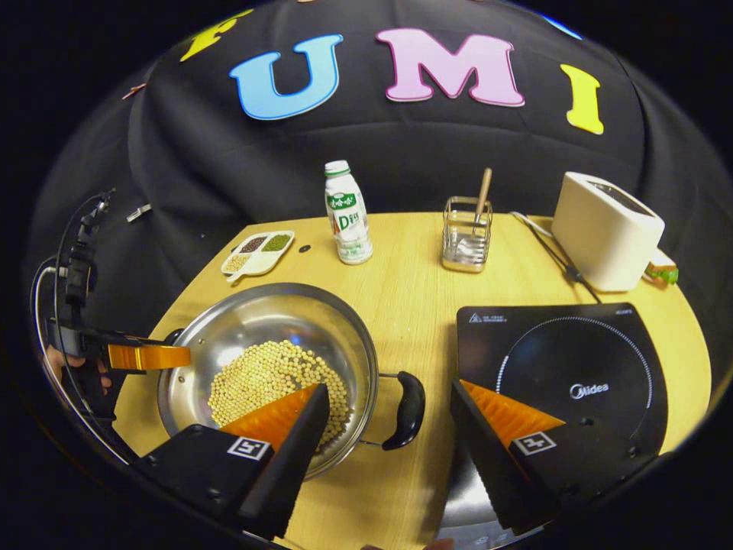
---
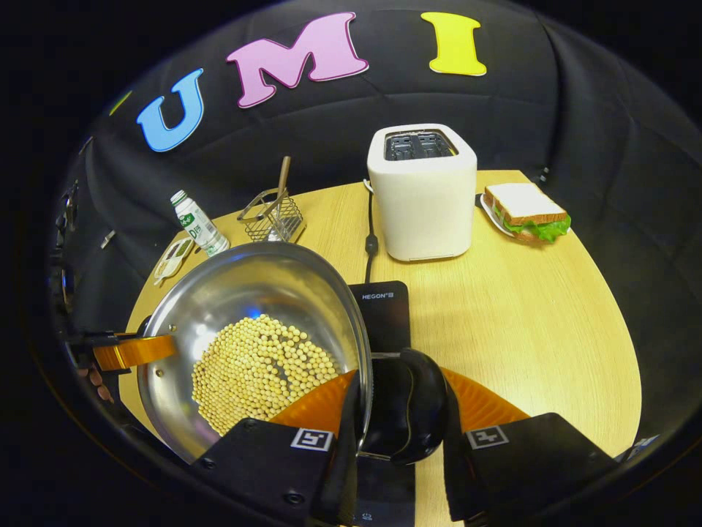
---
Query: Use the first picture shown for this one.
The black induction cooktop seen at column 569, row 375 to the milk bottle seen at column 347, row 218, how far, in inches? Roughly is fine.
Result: 15
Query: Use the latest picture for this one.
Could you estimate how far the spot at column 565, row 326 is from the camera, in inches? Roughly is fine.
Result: 7
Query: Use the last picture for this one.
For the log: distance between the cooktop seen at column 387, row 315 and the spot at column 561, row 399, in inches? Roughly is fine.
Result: 9
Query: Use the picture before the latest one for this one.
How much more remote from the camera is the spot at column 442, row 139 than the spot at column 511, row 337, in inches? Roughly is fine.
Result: 12
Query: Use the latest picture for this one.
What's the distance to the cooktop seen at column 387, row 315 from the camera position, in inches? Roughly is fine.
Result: 9
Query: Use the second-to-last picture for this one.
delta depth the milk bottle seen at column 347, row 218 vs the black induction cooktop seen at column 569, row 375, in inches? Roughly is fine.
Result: 9
